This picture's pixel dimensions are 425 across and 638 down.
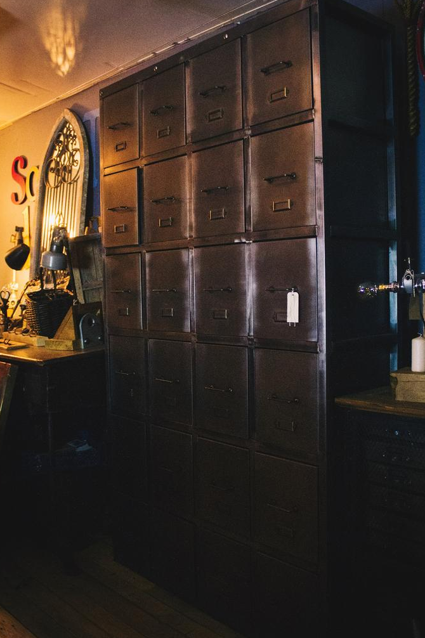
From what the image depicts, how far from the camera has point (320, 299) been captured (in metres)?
2.22

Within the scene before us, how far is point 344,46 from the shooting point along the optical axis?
2.32 meters

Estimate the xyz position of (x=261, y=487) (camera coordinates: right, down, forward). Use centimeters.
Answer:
(19, 67, 249)

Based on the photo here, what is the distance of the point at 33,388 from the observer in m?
3.40

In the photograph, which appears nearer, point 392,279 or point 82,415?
point 392,279

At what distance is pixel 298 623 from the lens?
7.78ft

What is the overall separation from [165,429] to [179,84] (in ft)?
5.21

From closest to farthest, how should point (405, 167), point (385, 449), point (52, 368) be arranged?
point (385, 449) < point (405, 167) < point (52, 368)

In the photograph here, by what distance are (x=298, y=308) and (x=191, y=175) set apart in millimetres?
839

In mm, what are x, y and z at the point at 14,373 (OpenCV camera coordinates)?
(-1084, 300, 3406)

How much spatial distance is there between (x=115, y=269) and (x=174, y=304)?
1.72 ft

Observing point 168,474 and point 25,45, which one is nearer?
point 168,474

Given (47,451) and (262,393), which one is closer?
(262,393)

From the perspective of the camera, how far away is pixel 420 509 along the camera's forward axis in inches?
83.2

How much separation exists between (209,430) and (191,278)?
2.22 feet

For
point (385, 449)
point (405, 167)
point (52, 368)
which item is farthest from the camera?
point (52, 368)

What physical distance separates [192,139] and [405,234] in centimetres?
100

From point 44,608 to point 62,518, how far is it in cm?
59

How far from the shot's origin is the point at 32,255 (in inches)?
202

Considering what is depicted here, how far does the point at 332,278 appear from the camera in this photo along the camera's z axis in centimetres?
226

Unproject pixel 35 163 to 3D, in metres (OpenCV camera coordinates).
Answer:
(-1.51, -1.33, 5.29)

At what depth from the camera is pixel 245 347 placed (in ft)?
8.25

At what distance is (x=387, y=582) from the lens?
2206 mm
